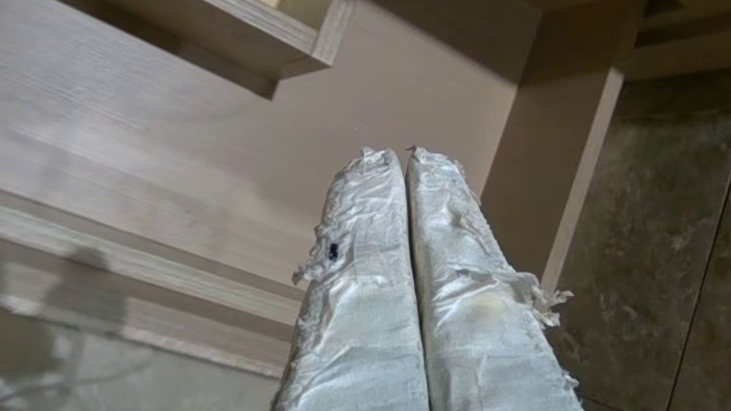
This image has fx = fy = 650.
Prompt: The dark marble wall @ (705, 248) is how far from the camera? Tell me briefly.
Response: Somewhere near 57.6 cm.

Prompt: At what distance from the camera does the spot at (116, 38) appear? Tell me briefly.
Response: About 47.5 cm from the camera.

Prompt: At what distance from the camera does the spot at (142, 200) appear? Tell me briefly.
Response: 49.4 cm or so.

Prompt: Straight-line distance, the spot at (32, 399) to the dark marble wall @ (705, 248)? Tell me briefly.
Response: Somewhere around 69.7 cm.

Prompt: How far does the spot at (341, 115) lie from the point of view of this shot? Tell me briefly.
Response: The spot at (341, 115) sits about 57.2 cm away.

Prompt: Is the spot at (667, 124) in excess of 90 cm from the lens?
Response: No.

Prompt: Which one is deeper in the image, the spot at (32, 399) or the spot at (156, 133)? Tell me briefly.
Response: Looks like the spot at (32, 399).

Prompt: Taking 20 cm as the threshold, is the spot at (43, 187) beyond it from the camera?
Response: Yes.

